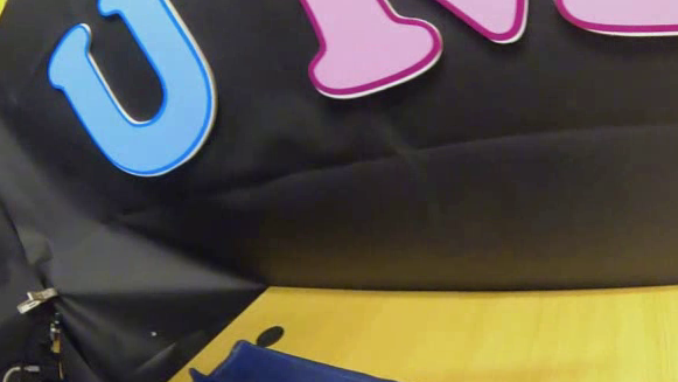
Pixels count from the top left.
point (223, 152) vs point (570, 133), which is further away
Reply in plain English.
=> Point (223, 152) is further.
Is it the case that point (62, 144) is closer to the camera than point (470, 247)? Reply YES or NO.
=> NO
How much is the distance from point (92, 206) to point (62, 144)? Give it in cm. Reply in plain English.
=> approx 18.7 cm
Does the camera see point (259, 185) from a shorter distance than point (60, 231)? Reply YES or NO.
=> YES
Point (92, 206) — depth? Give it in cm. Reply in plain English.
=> Maybe 70.0 cm.
